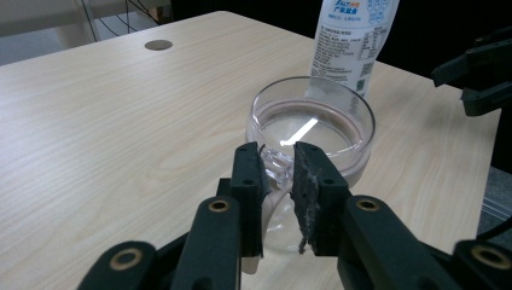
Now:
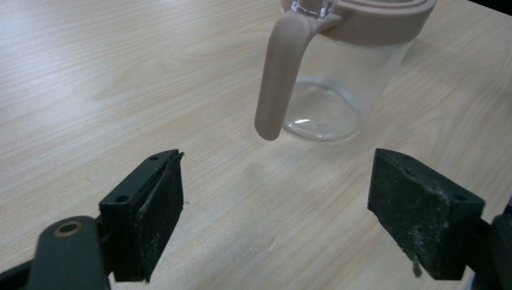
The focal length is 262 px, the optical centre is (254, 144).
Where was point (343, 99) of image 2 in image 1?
hidden
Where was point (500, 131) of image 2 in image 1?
[447, 211]
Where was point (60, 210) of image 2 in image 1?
out of view
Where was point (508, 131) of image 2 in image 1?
[454, 209]
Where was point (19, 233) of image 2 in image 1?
out of view
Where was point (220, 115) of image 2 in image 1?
hidden
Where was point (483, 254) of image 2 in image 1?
on the gripper
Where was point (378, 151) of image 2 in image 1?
on the gripper
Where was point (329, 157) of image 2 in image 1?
[305, 271]
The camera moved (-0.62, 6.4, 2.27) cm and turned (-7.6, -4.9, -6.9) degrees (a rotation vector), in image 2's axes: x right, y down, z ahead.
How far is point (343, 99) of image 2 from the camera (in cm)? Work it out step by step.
Match in image 1: hidden, so can't triangulate
Depth by eye ≈ 16.0 cm
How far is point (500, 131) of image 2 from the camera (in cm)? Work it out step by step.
Match in image 1: (447, 211)
Lens distortion: small
Corrected for the turn = (447, 211) rotated by (7.6, 4.9, 6.9) degrees = (469, 203)
Shift in y = 203 − 131 = 72 px
Pixels from centre = 203 − 144 = 59 px
Depth = (focal length × move down − pixels from centre × move ahead) / shift = (262 × 6.4 − 59 × 2.27) / 72 = (1676.8 − 133.93) / 72 = 1542.87 / 72 = 21.4 cm
